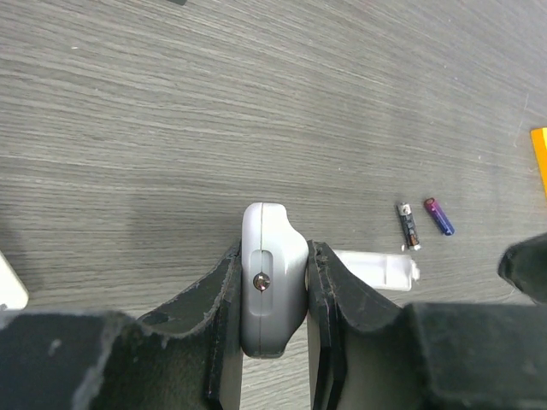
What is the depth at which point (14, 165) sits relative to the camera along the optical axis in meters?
0.17

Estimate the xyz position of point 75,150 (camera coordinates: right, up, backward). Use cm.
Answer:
(-9.7, 2.7, -18.5)

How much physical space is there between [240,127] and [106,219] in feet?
0.32

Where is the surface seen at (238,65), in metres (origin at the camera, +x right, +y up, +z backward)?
(-0.022, 0.091, -0.241)

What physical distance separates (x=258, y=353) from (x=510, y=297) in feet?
1.40

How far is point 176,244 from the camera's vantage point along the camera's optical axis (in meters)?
0.21

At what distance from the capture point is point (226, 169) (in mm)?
230

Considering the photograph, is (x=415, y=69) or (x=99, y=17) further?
(x=415, y=69)

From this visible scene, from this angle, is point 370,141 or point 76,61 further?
point 370,141

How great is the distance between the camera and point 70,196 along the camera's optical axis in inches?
7.17

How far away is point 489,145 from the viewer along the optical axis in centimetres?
42.1

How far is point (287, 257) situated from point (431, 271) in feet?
0.89

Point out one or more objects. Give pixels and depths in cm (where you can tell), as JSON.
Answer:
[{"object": "remote control", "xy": [273, 295], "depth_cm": 11.1}, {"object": "battery cover", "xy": [375, 266]}, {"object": "table", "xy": [183, 102], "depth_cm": 21.7}]

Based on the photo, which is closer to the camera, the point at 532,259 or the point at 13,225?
the point at 532,259

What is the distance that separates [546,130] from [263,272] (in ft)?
1.79

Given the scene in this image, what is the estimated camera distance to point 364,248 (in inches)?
11.46

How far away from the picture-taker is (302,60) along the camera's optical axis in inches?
10.67

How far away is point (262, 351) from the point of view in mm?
110
